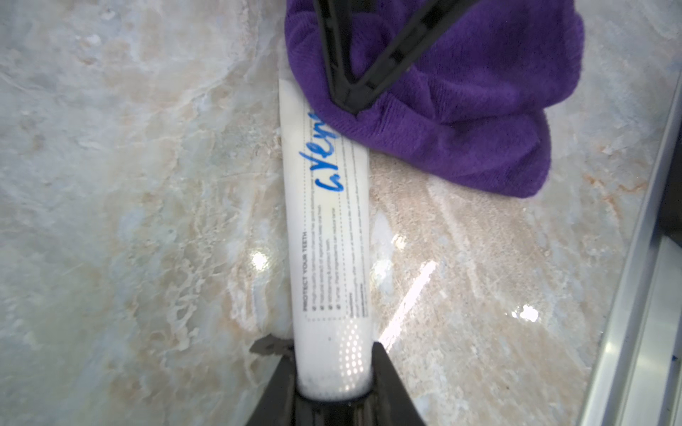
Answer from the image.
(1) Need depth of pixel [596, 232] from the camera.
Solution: 14.5 cm
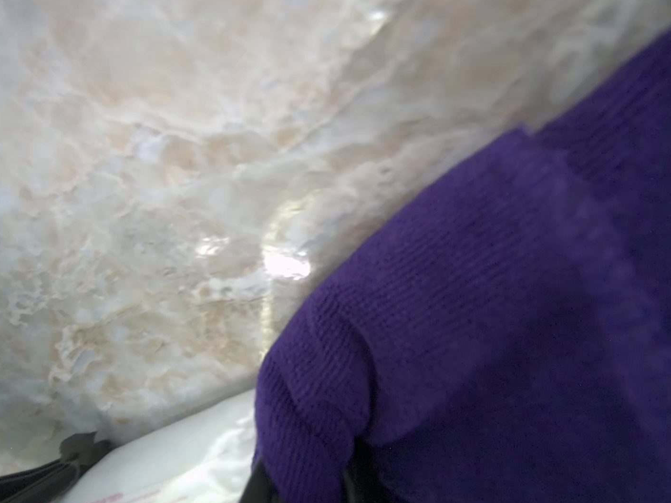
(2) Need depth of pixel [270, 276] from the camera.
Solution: 9.4 cm
